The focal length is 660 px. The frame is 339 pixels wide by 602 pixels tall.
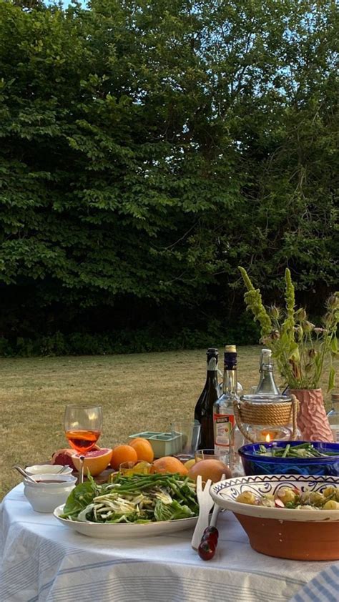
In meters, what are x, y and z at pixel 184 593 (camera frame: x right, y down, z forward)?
(0.02, 0.45, 1.02)

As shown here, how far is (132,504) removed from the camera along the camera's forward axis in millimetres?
1232

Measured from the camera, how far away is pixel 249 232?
48.0 feet

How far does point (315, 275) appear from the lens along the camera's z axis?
14.5 metres

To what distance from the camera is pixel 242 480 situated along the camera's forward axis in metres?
1.20

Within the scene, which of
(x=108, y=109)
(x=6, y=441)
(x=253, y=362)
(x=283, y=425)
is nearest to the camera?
(x=283, y=425)

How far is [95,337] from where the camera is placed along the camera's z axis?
47.8ft

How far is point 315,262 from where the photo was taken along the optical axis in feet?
48.1

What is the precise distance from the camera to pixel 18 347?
46.1 ft

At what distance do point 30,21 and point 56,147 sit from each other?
2.53 m

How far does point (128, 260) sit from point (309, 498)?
13.6 meters

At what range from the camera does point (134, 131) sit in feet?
46.4

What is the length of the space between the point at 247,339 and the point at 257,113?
16.6 feet

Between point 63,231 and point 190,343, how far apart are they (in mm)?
3766

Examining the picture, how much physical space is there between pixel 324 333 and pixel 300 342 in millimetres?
66

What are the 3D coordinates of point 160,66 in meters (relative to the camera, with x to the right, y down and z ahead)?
(-0.19, -4.99, 14.03)

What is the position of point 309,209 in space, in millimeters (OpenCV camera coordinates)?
(3170, -2068, 14930)

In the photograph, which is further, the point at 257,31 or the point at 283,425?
the point at 257,31

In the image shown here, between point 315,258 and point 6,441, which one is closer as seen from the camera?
point 6,441

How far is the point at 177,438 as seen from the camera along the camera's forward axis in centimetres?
191

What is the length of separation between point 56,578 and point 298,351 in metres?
0.87

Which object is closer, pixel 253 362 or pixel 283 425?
pixel 283 425

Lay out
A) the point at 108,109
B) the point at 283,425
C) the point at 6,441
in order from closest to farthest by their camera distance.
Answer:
the point at 283,425 → the point at 6,441 → the point at 108,109
